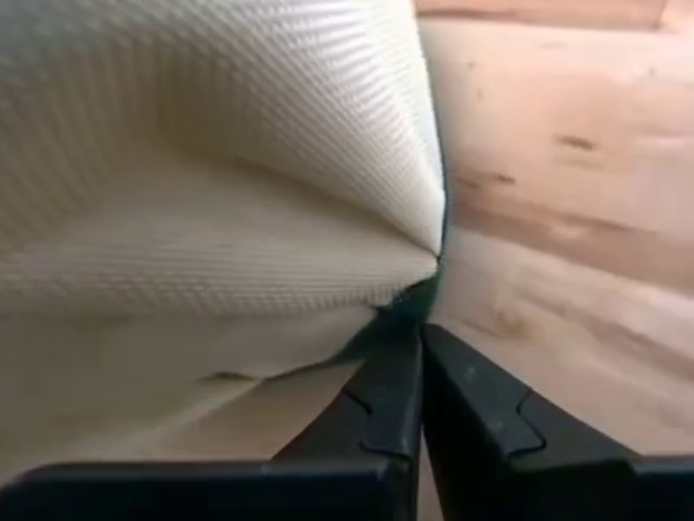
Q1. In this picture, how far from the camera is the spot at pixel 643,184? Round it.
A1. 3 inches.

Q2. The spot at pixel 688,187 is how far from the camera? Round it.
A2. 3 inches.

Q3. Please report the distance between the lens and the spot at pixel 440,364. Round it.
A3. 3 inches.

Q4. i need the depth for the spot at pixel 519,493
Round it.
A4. 2 inches.

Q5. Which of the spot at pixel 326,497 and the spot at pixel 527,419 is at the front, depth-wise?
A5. The spot at pixel 326,497.

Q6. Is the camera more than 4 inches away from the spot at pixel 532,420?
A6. No.

